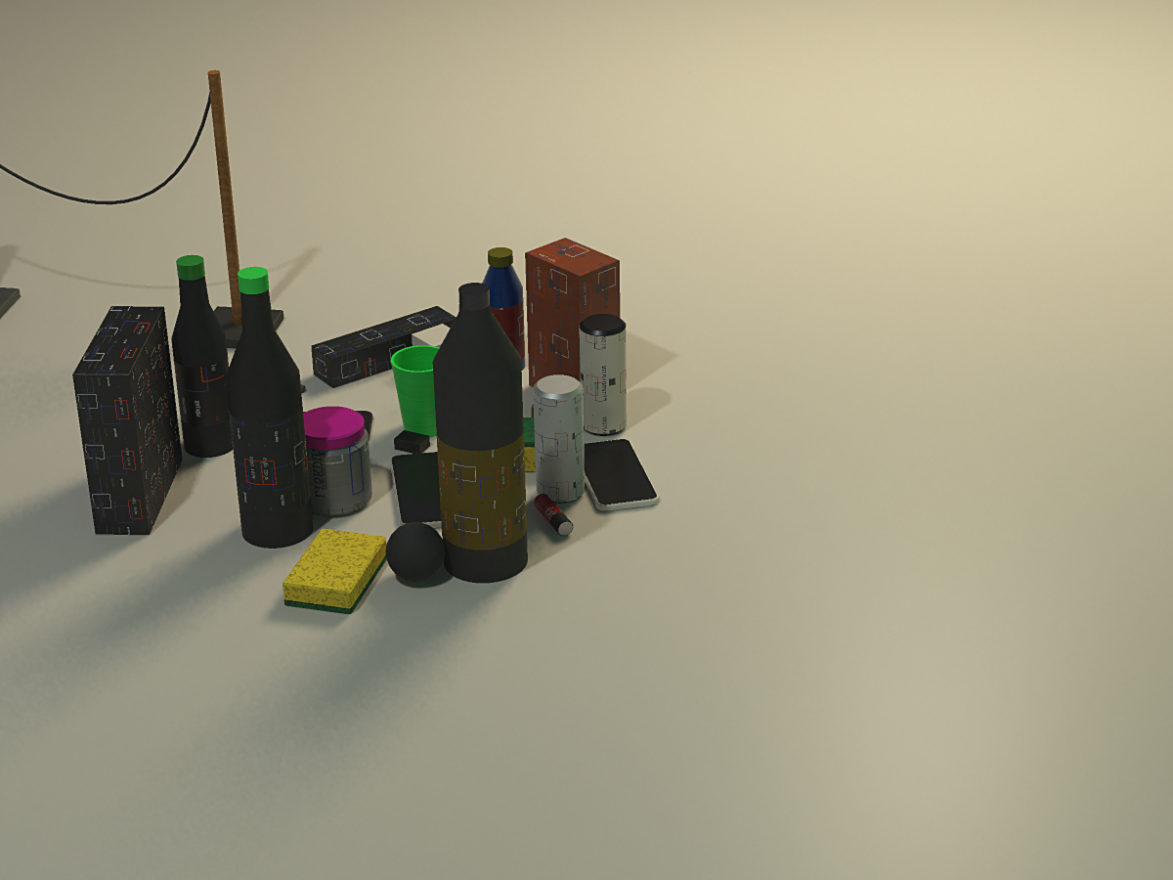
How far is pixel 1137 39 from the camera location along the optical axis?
146.37 inches

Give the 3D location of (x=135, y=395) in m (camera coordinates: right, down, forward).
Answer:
(-0.468, -0.046, 2.262)

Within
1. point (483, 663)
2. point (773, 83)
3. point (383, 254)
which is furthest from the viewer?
point (773, 83)

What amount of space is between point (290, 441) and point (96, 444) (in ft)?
0.683

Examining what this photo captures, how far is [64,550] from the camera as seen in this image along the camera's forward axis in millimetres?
2303

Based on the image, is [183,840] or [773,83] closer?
[183,840]

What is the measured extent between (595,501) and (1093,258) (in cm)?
92.5

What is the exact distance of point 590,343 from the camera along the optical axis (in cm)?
245.0

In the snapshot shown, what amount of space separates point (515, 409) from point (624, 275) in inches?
30.30

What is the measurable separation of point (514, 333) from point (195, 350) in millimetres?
408

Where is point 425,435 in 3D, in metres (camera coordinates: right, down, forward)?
(-0.183, -0.005, 2.485)

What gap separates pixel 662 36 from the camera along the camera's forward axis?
3.769 meters

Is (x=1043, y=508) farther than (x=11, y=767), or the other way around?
(x=1043, y=508)

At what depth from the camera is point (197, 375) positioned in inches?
95.51

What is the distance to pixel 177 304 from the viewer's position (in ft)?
9.312

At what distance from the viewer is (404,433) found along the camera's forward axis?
8.167 feet

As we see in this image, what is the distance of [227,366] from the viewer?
2448 millimetres
